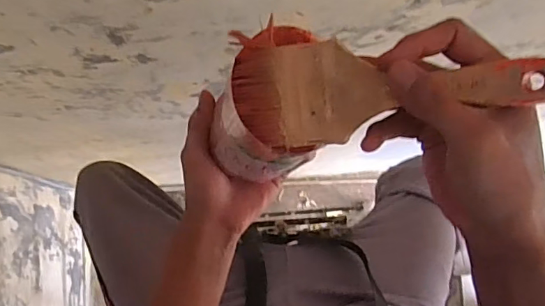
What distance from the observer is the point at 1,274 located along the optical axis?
5.070ft

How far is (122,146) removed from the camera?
1.493 meters

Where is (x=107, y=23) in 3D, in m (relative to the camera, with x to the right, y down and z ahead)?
(-0.218, -0.172, 0.644)

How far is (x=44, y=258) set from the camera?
187.9 centimetres

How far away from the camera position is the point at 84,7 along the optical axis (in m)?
0.595

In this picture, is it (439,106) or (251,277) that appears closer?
(439,106)

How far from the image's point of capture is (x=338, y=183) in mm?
2754

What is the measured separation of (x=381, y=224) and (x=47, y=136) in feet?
3.265

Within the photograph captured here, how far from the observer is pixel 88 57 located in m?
0.749

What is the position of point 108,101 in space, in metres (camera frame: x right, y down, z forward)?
(-0.335, -0.105, 0.988)

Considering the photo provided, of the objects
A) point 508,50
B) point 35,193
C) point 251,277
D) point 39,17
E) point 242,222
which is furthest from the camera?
point 35,193

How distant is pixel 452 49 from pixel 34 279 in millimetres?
1876

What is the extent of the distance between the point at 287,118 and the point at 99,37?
48.8 centimetres

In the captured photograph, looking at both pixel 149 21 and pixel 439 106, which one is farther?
pixel 149 21

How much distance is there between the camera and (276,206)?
260.8 cm

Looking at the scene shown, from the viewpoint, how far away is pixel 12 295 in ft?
5.306

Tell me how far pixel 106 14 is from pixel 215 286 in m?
0.388

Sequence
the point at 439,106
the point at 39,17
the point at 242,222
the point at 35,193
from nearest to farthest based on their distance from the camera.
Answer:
the point at 439,106 → the point at 242,222 → the point at 39,17 → the point at 35,193

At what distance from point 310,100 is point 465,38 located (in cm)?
9.2

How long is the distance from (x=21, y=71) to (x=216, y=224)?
56.3cm

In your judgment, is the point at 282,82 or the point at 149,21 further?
the point at 149,21

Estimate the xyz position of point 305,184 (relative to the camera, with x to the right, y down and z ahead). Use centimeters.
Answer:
(18.0, 17.3, 265.3)

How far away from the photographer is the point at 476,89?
0.259m
